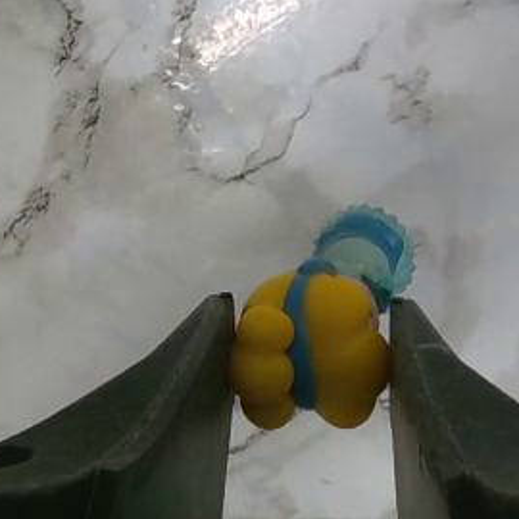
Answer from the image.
[request] How far away from the viewer does the small yellow-haired figurine sit (mm)?
[reply] 134 mm
[request] Before I do anything, I need to know how wide the small yellow-haired figurine is. I need it in mm.
[reply] 24 mm
